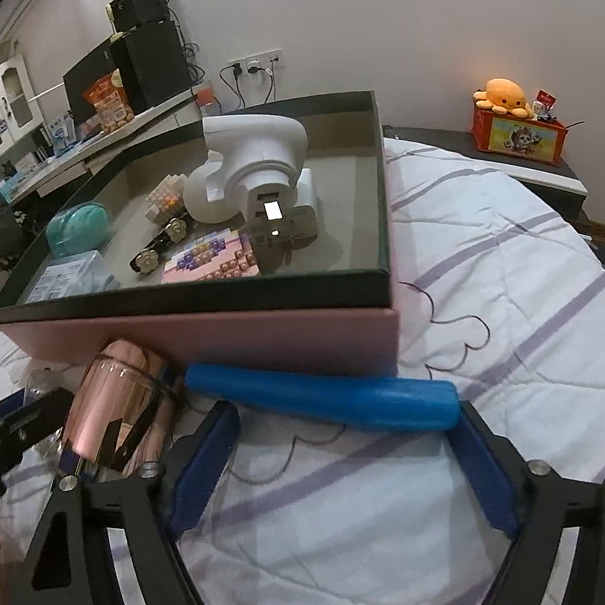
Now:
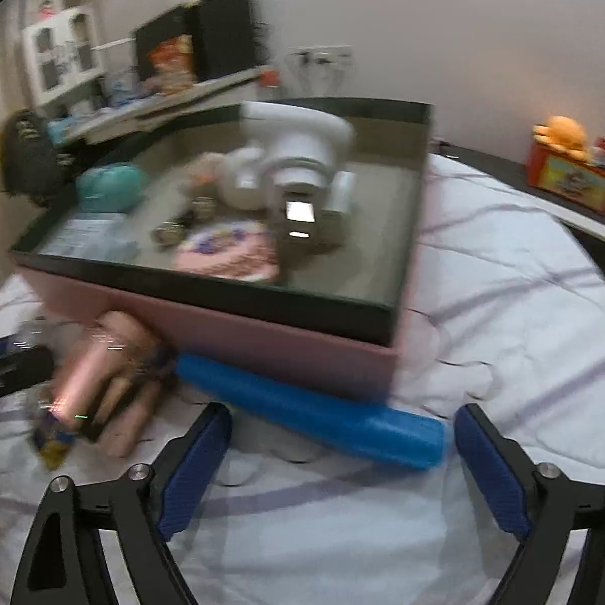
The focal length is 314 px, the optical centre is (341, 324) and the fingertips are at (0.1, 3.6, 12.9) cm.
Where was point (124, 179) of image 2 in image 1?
[92, 218]
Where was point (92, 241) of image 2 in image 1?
[73, 282]
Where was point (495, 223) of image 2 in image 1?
[455, 189]
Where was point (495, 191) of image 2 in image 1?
[448, 161]
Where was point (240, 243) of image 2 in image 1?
[220, 252]
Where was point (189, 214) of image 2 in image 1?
[163, 238]
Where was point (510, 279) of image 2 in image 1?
[480, 237]
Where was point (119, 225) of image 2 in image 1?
[96, 263]
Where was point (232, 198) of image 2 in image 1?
[201, 214]
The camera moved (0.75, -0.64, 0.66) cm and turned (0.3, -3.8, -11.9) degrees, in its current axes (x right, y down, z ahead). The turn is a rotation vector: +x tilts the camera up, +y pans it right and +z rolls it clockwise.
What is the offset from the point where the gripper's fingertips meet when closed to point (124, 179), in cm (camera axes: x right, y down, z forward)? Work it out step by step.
Match in image 1: (92, 218)
Lens distortion: too large to triangulate
Estimated depth: about 20.4 cm
Right of the camera: about -18.9 cm
Down from the camera: about -12.7 cm
Offset = (right, down, depth) - fingertips = (-18.9, -12.7, 20.4) - (0.1, 3.6, 12.9) = (-19.0, -16.3, 7.5) cm
Would the fingertips close on that exact spot? no
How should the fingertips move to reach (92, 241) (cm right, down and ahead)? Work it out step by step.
Match in image 1: (73, 282)
Lens distortion: too large to triangulate
Estimated depth: about 14.8 cm
Right of the camera: about -15.8 cm
Down from the camera: about -5.3 cm
Offset = (right, down, depth) - fingertips = (-15.8, -5.3, 14.8) - (0.1, 3.6, 12.9) = (-15.9, -8.9, 1.9) cm
Would the fingertips close on that exact spot? no
